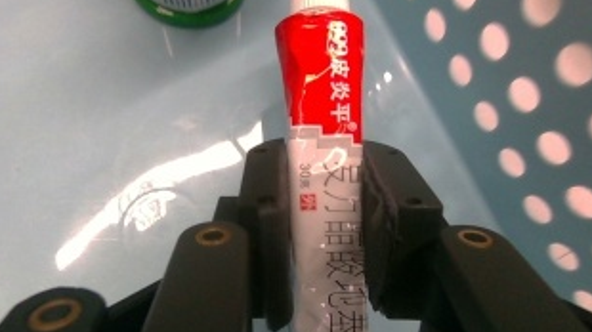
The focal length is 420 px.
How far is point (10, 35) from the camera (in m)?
0.127
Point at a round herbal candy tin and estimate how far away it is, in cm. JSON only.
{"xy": [188, 6], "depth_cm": 12.5}
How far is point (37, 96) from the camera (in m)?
0.126
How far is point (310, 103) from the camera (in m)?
0.085
